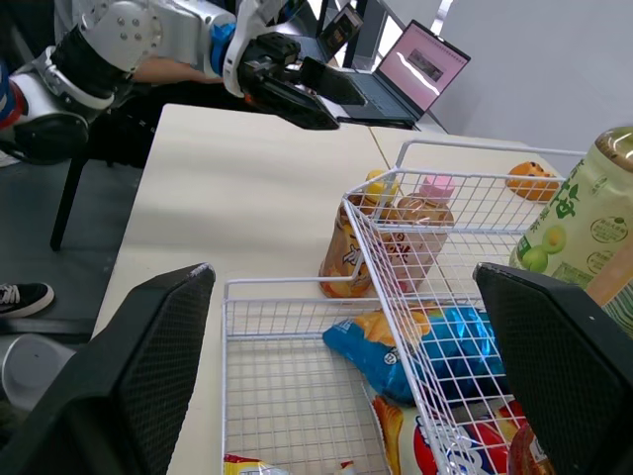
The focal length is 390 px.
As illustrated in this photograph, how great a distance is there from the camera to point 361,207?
0.288 metres

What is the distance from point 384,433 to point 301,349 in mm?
114

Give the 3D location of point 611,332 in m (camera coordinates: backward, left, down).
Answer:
(-0.065, -0.049, 0.015)

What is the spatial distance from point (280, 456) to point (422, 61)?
108.6 cm

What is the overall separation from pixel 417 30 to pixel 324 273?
3.300 ft

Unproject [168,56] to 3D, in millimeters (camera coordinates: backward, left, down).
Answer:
(-362, 142, -173)

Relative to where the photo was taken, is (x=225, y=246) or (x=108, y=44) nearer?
(x=108, y=44)

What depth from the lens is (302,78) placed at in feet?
1.238

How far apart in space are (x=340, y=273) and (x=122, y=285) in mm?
218

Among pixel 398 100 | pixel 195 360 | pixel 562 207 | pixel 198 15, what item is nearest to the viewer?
pixel 195 360

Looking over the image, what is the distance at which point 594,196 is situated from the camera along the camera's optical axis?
219mm

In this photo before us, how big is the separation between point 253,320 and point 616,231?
0.977 feet

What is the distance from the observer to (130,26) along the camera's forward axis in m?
0.328

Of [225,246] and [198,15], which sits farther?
[225,246]

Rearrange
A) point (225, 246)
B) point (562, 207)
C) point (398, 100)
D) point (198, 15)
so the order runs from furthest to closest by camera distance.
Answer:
point (398, 100)
point (225, 246)
point (198, 15)
point (562, 207)

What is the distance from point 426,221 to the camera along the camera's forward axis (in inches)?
14.07

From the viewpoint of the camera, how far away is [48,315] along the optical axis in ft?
3.416

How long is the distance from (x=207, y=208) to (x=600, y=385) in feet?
1.549

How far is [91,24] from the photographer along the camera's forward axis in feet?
1.070

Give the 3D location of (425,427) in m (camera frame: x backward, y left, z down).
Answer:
(-0.163, -0.045, 0.079)

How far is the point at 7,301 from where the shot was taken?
97.9 centimetres

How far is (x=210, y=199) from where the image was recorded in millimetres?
504

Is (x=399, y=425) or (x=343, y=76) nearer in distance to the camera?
(x=399, y=425)
